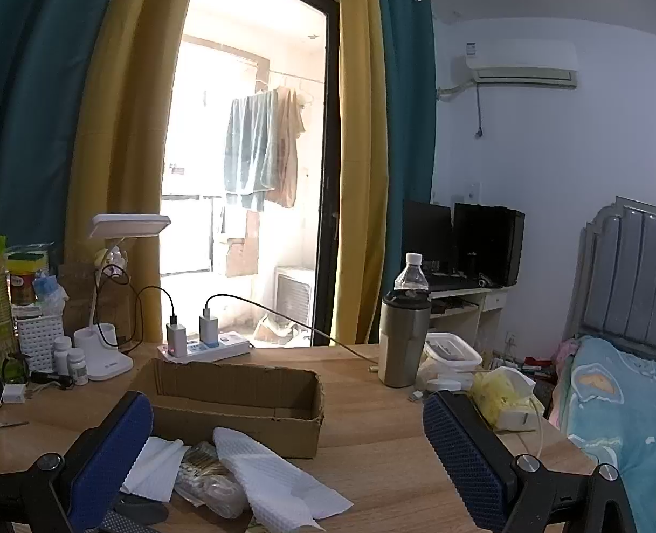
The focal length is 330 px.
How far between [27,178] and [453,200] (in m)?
2.315

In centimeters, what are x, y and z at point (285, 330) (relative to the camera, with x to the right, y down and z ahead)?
(-31.6, 47.8, 244.2)

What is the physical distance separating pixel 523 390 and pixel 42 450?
2.258ft

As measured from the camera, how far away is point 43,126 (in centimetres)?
52.3

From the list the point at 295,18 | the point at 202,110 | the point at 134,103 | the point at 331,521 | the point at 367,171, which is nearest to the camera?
the point at 331,521

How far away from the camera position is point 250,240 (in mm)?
2039

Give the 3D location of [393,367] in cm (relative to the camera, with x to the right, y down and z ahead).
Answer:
(11.9, 17.5, 56.0)

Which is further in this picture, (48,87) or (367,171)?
(367,171)

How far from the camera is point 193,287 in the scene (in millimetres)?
2179

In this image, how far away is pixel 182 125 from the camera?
5.532ft

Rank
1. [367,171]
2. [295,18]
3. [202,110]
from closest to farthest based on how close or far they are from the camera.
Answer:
1. [367,171]
2. [295,18]
3. [202,110]

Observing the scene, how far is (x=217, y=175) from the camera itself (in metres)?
1.987

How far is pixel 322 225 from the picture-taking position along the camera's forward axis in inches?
58.31

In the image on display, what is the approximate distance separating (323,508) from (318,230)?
1283 millimetres

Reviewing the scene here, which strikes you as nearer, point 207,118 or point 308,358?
point 308,358

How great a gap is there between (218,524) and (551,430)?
0.507 m

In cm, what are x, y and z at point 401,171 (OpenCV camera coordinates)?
(30.7, -39.1, 131.5)

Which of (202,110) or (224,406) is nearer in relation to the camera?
(224,406)

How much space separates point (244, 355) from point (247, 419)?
0.330 metres

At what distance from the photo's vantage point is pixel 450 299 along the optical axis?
64.41 inches

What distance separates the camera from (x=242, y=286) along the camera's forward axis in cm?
222.0

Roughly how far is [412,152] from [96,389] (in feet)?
5.726

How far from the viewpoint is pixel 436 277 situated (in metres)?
1.682
